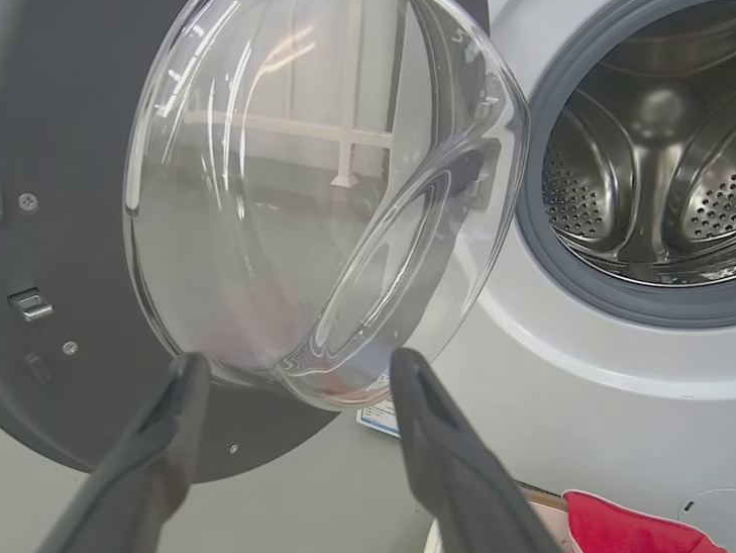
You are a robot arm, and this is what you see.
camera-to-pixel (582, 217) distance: 81.1 cm
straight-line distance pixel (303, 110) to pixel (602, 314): 43.7 cm
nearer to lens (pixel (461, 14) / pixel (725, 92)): pixel (461, 14)
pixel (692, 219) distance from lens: 74.1 cm
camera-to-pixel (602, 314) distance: 55.6 cm
